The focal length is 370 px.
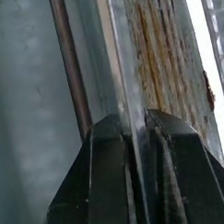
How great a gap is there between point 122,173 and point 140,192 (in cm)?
1.1

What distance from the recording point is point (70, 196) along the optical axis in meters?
0.066

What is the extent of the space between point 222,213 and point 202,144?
0.051 ft

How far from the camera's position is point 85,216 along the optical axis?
6.3cm

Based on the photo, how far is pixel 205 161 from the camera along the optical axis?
70 mm

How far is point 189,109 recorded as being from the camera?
18.5cm

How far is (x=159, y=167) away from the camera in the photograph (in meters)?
0.075

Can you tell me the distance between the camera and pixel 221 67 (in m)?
0.263

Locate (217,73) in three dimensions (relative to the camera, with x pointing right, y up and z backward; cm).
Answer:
(7.5, 2.8, -26.3)

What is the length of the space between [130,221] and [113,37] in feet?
0.128

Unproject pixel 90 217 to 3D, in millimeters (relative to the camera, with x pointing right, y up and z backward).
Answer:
(-4, -18, -62)

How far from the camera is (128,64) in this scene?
0.084 metres

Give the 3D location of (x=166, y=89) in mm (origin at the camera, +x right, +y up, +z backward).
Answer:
(20, 8, -137)

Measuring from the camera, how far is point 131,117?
0.079 metres

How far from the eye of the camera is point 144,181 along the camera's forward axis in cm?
7.8
